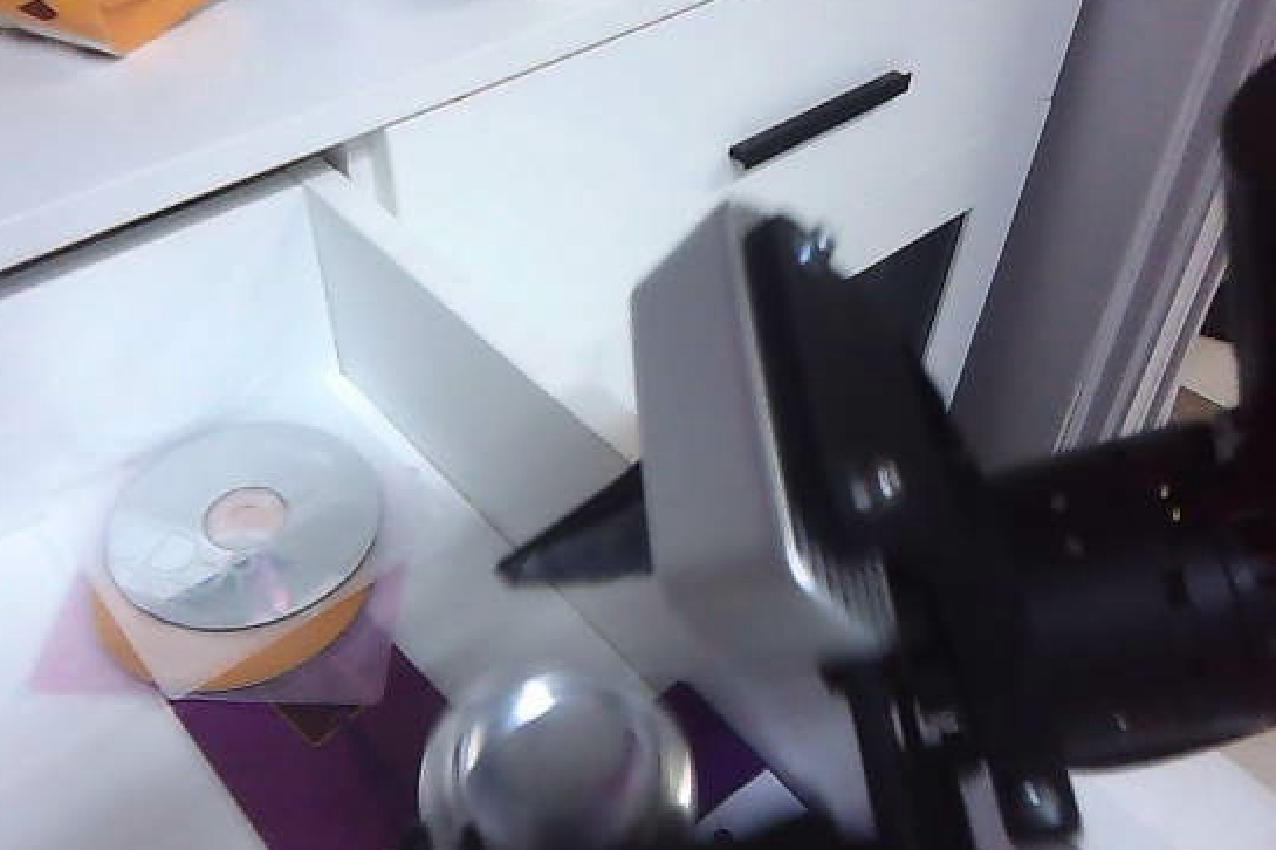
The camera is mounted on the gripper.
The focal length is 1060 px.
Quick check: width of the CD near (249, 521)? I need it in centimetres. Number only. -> 11.8
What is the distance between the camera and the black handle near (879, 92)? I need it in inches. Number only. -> 26.5
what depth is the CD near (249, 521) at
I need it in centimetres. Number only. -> 47.1
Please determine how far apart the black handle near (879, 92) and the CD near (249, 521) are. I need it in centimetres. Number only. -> 47.1
